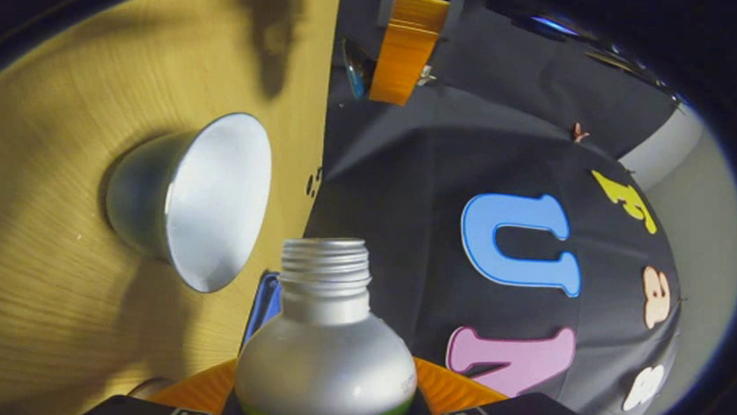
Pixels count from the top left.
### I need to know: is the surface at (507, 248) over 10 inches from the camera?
yes

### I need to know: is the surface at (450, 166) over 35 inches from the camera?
no

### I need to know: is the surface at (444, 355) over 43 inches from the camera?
no

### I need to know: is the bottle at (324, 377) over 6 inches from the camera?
no

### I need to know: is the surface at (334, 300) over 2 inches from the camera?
yes

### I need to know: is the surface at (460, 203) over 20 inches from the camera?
yes

